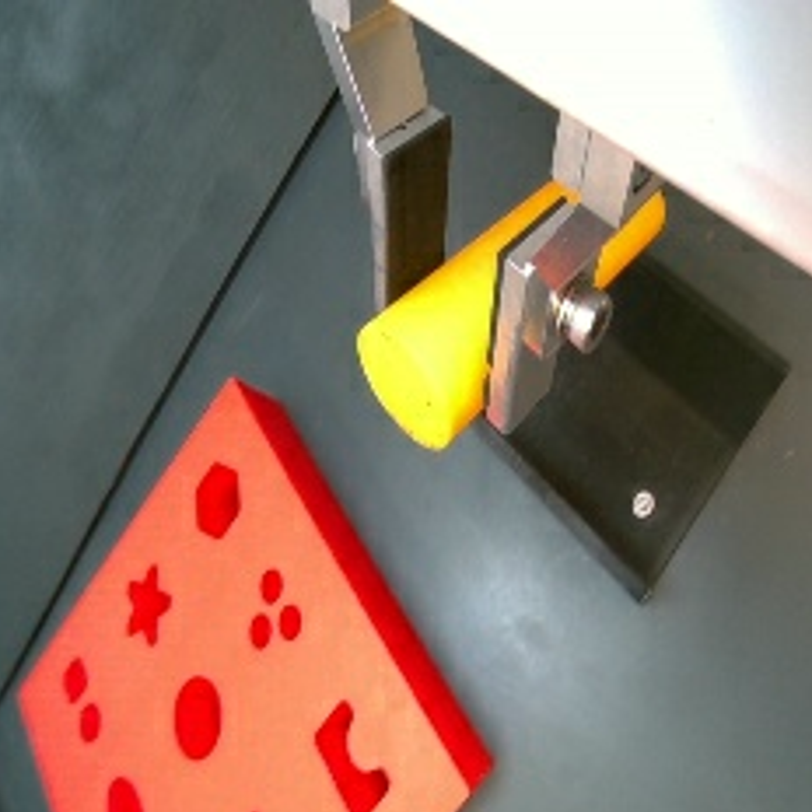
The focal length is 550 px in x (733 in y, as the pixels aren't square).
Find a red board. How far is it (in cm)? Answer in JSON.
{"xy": [236, 701], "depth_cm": 31.0}
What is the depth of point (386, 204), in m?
0.143
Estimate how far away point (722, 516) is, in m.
0.278
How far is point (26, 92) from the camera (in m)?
0.348
